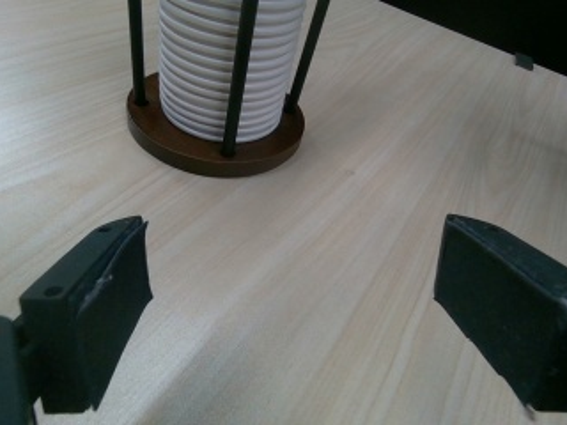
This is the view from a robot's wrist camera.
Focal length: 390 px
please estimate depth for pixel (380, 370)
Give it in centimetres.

I'd estimate 15.2 centimetres.

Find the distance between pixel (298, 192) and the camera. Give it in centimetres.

21.4 centimetres from the camera.

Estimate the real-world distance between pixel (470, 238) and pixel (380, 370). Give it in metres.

I'd say 0.087 metres.

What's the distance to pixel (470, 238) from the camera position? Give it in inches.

Its depth is about 3.4 inches.

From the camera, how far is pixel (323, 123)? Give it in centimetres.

I'd say 27.3 centimetres.

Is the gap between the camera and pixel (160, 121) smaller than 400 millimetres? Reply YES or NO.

YES

